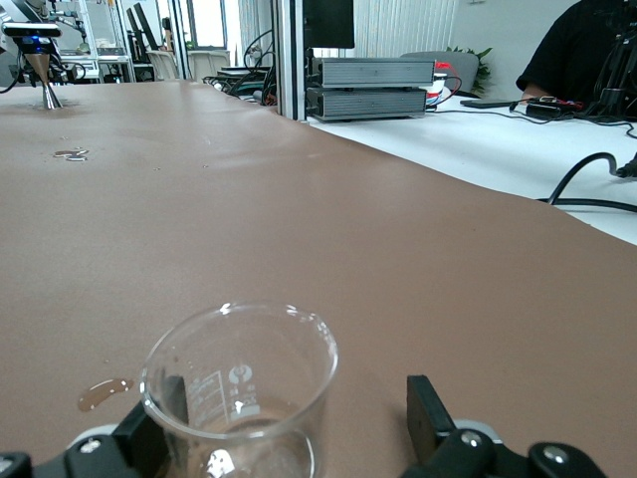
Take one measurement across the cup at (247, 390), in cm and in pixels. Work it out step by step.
Actual span ≈ 7.7 cm
Edge pixels: (140, 390), (327, 390)
Span in the image = 327 - 140 = 187 px
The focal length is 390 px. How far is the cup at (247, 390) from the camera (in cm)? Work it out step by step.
Distance from the camera = focal length · actual span / span in the image = 390 · 7.7 / 187 = 16.1 cm
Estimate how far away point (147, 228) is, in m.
0.32
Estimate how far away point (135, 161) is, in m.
0.49
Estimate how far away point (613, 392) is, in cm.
16.7
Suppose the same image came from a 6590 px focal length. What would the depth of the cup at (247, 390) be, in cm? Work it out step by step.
Distance from the camera = focal length · actual span / span in the image = 6590 · 7.7 / 187 = 271.4 cm
